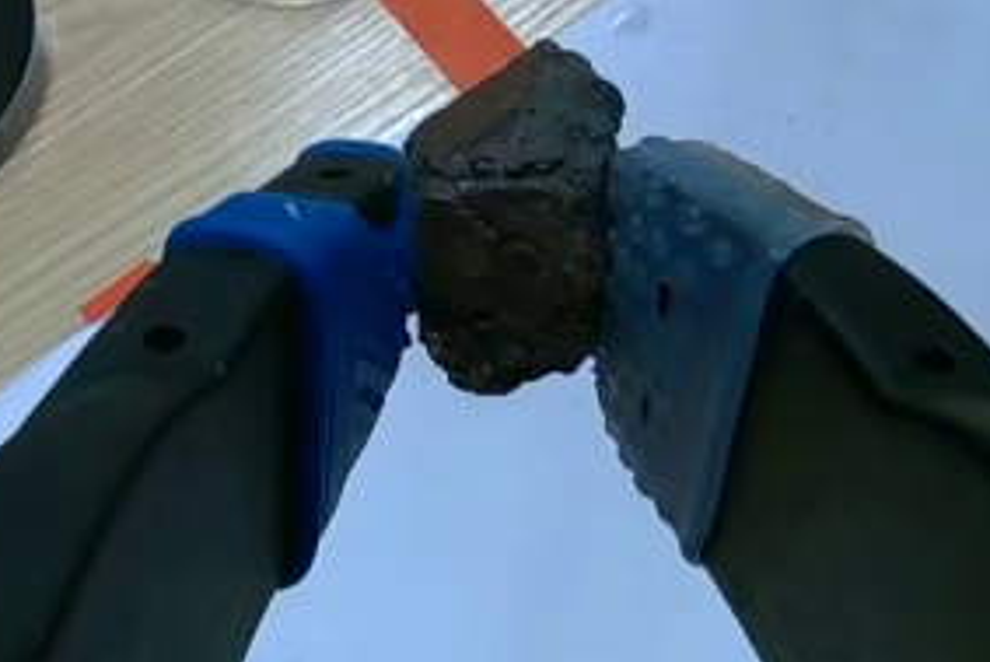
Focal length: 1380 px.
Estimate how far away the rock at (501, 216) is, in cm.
14.1
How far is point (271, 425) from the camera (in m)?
0.12
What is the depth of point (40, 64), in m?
0.34
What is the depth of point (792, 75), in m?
0.32
